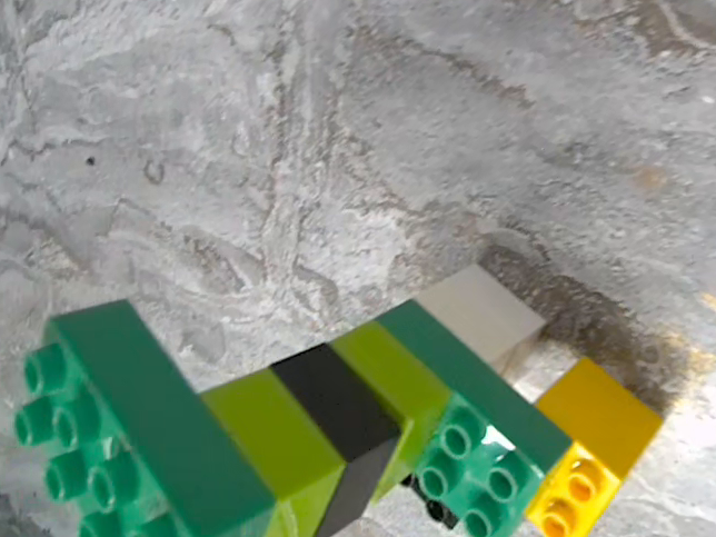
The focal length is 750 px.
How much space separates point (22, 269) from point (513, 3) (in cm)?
33.7

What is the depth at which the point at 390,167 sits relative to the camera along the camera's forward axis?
10.82 inches

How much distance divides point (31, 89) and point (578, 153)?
1.000ft

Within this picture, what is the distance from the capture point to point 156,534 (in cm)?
15.4

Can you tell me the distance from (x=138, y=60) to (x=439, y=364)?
8.60 inches

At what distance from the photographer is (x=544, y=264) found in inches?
9.51

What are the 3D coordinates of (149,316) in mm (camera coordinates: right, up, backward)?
(-97, -19, -391)

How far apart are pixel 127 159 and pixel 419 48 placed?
0.580 ft

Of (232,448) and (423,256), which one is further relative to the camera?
(423,256)

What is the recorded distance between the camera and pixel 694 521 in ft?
0.747

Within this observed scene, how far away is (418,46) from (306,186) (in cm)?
7.6

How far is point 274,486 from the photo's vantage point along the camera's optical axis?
16.5 centimetres

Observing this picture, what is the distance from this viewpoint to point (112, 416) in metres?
0.166

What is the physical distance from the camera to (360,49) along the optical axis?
27.1 cm

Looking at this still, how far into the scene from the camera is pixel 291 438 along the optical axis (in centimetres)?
17.6

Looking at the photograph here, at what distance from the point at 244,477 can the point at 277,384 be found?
28 millimetres

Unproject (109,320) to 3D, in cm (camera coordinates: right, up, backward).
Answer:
(-5.3, -1.0, -18.2)

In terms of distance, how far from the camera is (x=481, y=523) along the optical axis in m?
0.207

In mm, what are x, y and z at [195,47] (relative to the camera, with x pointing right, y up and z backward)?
(-66, 89, -328)
